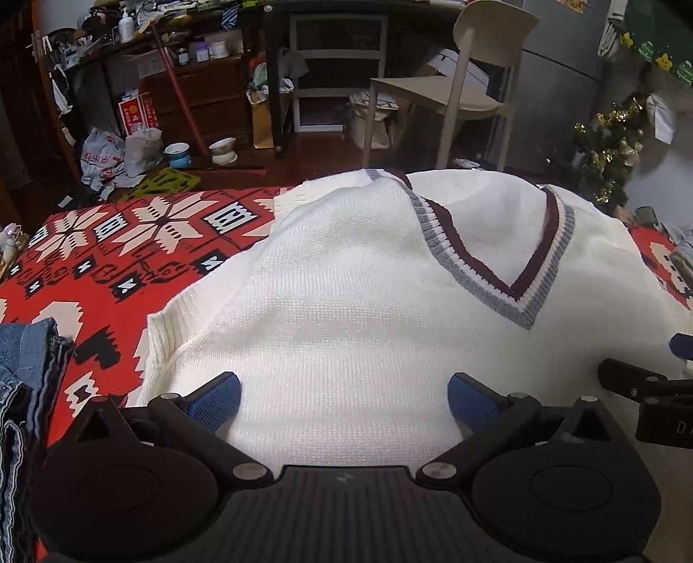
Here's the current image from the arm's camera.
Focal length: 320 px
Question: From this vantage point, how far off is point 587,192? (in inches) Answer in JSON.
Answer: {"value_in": 41.0}

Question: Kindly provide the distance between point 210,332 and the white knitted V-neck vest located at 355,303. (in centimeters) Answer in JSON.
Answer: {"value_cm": 8.3}

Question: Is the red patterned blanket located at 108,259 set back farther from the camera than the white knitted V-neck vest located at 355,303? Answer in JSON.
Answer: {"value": true}

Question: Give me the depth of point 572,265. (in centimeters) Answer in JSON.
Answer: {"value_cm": 21.7}

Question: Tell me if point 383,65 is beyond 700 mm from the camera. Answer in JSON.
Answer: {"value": true}

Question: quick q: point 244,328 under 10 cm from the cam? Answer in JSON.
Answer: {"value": false}

